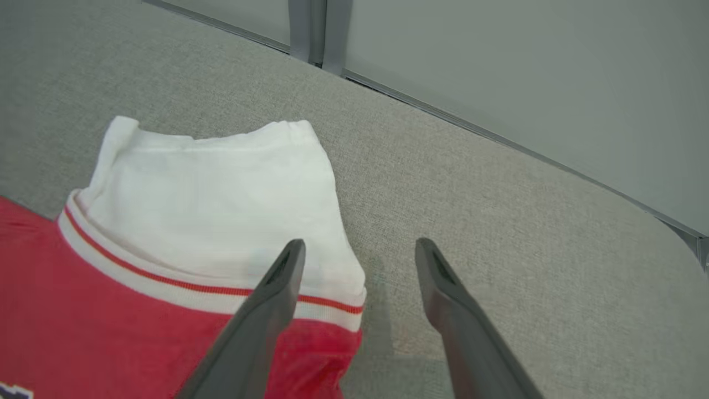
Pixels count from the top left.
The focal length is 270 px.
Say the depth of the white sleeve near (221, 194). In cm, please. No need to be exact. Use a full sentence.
The distance from the camera to the white sleeve near (221, 194) is 15 cm.
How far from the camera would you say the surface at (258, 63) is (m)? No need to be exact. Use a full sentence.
The surface at (258, 63) lies at roughly 0.20 m from the camera.
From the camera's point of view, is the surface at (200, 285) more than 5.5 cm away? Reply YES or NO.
YES.
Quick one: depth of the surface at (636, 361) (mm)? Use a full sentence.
In this image, the depth of the surface at (636, 361) is roughly 151 mm.
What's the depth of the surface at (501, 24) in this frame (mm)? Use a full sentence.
In camera coordinates, the surface at (501, 24) has a depth of 379 mm.
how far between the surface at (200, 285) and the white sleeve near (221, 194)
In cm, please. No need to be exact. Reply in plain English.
Straight-line distance, the surface at (200, 285) to the white sleeve near (221, 194): 5 cm.
